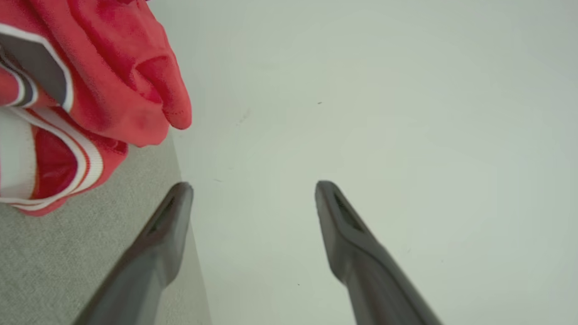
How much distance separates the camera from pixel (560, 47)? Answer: 62.1 centimetres.
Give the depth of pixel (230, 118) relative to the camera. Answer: 63.1 centimetres.
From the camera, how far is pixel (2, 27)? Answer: 7.9 centimetres.
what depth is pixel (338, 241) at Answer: 8.4 centimetres.
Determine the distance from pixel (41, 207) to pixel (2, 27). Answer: 8.2 centimetres.
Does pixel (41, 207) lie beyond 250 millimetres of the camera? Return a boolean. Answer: False
